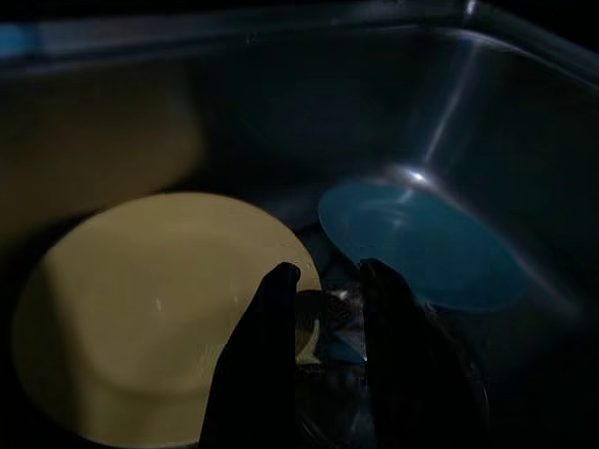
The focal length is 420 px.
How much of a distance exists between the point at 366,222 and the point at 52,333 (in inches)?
11.15

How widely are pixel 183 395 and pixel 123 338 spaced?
0.189ft

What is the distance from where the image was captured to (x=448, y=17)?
1.319ft

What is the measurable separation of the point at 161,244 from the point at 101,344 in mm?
88

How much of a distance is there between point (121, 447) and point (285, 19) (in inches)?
12.34

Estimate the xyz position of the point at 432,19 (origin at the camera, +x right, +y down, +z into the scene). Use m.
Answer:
(0.127, -0.195, 0.393)

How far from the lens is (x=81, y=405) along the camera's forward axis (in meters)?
0.229

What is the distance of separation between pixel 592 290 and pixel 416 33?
29.7cm

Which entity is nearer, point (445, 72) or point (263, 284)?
point (263, 284)

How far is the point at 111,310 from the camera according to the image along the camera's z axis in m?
0.279

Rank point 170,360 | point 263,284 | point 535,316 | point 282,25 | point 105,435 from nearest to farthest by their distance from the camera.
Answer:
point 263,284
point 105,435
point 170,360
point 282,25
point 535,316

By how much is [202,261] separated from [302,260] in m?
0.077

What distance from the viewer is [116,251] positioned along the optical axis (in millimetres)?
309

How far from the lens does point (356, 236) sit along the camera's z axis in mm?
391

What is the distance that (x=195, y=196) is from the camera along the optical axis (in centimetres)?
34.6

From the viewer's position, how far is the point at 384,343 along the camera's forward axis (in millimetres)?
80

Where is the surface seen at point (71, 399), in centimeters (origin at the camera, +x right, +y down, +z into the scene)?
(-12.9, 9.9, 23.0)

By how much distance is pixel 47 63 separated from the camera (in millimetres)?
251

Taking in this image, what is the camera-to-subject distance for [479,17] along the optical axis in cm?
41.1

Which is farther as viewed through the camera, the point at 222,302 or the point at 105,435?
the point at 222,302

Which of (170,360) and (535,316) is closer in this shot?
(170,360)

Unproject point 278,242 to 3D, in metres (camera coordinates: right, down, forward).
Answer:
(-0.017, 0.014, 0.330)

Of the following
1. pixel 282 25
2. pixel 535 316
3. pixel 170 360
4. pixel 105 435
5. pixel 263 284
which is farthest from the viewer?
pixel 535 316
